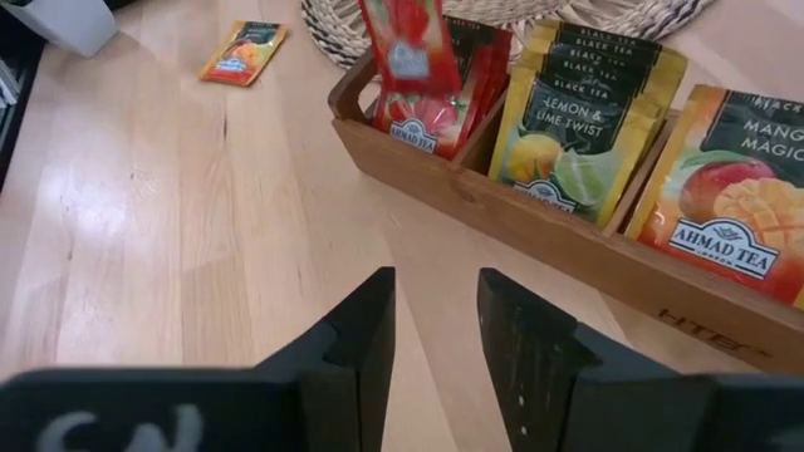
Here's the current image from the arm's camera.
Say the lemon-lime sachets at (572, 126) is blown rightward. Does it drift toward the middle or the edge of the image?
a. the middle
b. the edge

b

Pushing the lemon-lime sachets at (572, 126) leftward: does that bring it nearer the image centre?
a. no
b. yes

b

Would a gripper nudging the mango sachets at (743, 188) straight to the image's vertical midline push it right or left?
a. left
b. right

a

